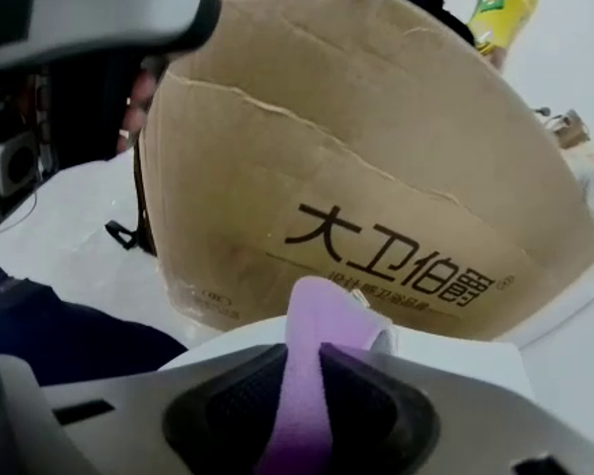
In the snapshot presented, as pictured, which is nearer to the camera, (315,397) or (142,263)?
(315,397)

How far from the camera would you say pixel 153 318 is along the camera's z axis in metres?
0.50

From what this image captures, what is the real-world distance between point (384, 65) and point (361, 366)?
7.89 inches

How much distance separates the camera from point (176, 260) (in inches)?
13.30

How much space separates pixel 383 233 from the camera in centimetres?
23.6

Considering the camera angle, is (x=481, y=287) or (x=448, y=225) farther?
(x=481, y=287)

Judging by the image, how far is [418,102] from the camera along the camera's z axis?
13.9 cm

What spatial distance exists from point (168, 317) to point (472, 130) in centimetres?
72.1

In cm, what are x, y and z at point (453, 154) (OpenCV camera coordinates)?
(14.9, -8.1, 16.0)

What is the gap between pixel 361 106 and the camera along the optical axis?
0.15 metres

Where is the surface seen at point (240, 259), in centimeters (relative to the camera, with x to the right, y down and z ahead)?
(-8.6, 3.2, 30.3)

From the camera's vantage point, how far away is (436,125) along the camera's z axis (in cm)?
14.7

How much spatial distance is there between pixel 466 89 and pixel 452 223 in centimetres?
14.7

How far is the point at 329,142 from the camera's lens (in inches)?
7.13

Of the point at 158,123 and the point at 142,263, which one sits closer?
the point at 158,123

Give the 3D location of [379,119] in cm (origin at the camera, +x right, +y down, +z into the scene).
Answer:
(7.1, -10.3, 15.7)

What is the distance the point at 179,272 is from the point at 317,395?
0.36m

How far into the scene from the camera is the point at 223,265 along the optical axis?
320 millimetres

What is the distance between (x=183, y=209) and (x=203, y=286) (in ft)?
0.58

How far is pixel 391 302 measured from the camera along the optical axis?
310mm

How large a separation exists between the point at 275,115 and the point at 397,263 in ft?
0.76

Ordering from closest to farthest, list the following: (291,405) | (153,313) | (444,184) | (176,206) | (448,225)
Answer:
(291,405) → (444,184) → (448,225) → (176,206) → (153,313)

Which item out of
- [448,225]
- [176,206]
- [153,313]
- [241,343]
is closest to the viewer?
[241,343]
